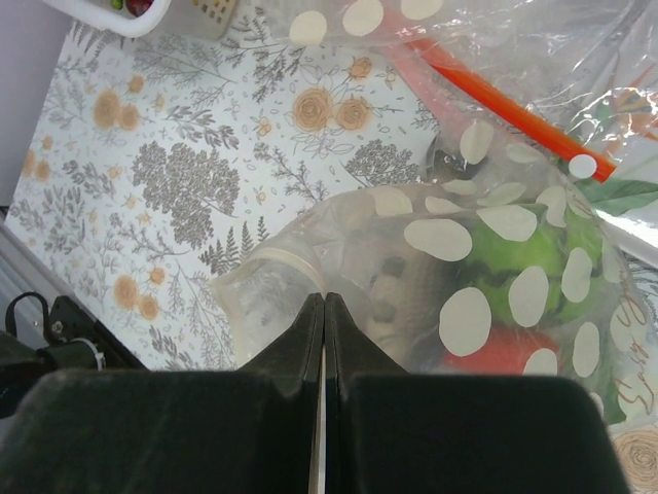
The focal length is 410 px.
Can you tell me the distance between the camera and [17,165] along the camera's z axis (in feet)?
1.90

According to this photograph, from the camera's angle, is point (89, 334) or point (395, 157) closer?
point (395, 157)

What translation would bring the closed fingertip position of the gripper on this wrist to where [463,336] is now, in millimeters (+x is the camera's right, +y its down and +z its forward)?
(59, 17, 24)

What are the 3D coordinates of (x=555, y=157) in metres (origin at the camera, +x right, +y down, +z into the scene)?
(0.156, -0.064, 0.275)

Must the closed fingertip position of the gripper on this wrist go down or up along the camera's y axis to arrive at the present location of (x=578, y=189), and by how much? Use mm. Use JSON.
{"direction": "up", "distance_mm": 59}

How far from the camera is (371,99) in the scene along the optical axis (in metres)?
0.34

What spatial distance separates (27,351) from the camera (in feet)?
1.32

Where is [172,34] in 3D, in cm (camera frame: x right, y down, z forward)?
(-17.1, -23.6, 43.6)

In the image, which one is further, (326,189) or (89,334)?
(89,334)

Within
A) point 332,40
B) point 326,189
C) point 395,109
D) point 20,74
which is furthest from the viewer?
point 20,74

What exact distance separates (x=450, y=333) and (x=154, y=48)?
1.485 ft

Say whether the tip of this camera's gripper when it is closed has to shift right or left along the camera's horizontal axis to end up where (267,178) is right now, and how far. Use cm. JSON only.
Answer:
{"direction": "left", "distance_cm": 5.8}

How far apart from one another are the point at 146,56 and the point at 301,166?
244 millimetres

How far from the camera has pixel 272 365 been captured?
0.269 ft

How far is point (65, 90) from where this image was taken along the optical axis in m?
0.51

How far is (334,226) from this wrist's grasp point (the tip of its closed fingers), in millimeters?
42

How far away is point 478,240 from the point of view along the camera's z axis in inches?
7.34

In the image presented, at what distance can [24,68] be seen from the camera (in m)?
0.53

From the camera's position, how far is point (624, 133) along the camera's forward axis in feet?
0.86

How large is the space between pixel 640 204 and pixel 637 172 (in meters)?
0.02

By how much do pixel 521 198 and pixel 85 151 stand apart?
501 mm

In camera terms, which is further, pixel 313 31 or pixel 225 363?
pixel 225 363

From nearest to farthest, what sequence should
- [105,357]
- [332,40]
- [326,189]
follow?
[332,40], [326,189], [105,357]

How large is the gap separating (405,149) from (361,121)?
0.05 metres

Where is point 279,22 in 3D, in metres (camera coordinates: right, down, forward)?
(-0.048, -0.217, 0.380)

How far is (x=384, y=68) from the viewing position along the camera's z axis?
33.8 centimetres

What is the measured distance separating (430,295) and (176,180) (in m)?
0.35
